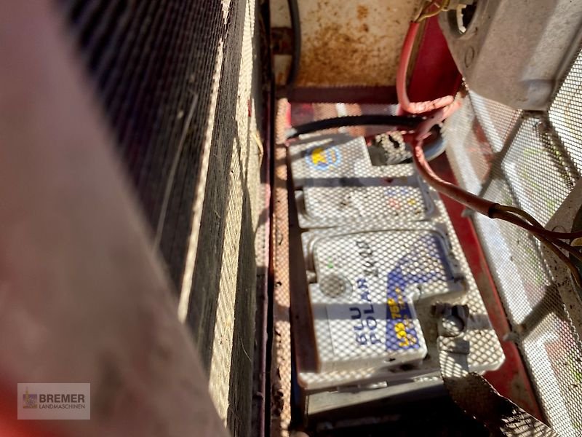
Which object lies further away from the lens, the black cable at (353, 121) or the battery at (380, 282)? The black cable
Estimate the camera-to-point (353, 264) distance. Around 0.636 m
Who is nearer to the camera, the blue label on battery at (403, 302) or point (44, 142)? Point (44, 142)
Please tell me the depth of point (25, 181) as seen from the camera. Around 0.276 m
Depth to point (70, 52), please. Around 0.273 m
